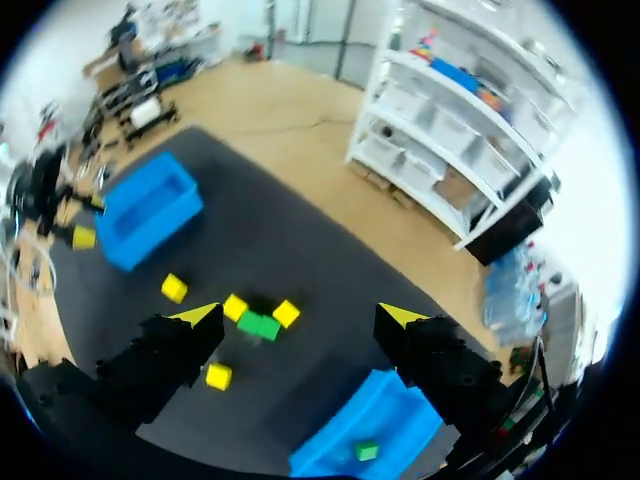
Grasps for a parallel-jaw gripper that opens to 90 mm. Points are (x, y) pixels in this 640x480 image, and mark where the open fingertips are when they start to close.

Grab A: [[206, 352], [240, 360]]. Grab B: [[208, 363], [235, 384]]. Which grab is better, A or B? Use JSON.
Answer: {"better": "B", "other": "misses"}

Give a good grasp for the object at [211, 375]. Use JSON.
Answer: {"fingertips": [[206, 368], [237, 380]]}

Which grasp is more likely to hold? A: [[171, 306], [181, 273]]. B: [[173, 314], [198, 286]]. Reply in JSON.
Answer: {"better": "A", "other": "slips"}

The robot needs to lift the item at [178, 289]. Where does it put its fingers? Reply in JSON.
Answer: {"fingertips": [[165, 304], [190, 277]]}

